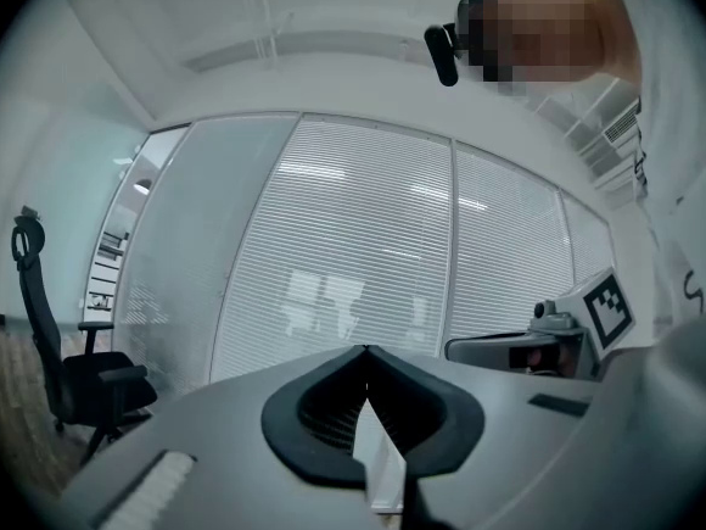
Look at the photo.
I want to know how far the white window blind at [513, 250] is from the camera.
Around 0.926 meters.
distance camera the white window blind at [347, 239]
Around 0.905 meters.
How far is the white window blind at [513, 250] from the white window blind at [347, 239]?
Around 0.993 meters.
